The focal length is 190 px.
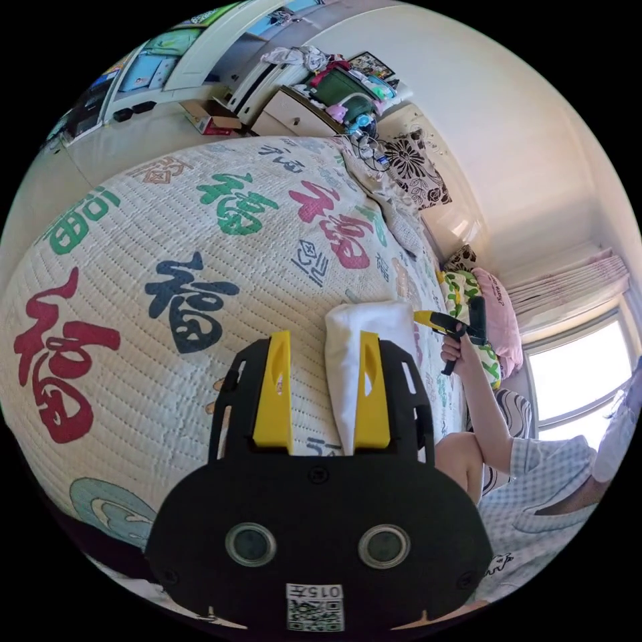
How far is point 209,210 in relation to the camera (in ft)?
0.51

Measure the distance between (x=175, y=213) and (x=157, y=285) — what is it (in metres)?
0.08

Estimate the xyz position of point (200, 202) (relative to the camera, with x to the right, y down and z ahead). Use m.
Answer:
(-0.133, -0.135, 0.150)

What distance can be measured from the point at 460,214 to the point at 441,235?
268 millimetres

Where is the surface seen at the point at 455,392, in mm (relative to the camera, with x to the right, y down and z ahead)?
(570, 283, 654)

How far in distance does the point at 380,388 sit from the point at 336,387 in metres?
0.12

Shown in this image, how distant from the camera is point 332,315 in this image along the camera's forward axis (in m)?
0.21

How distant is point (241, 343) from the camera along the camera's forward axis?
14.9 cm

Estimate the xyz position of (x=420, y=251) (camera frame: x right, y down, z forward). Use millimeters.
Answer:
(386, -299, 649)

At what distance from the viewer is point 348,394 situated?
0.19 meters

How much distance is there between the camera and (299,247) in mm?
229

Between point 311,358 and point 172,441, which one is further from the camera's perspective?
point 311,358

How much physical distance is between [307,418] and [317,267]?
18.1 cm

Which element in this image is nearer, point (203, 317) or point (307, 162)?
point (203, 317)

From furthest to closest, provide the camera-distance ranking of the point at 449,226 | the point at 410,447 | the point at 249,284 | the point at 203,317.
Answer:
the point at 449,226
the point at 249,284
the point at 203,317
the point at 410,447

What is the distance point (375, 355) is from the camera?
96 mm

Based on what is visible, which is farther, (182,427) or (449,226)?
(449,226)

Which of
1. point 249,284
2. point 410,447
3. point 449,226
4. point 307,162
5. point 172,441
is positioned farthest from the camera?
point 449,226

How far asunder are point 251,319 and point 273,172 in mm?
264

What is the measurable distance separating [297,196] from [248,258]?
0.17 meters

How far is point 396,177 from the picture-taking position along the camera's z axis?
2.968ft

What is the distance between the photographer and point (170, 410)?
9.7cm

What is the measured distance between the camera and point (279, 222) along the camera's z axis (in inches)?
8.64
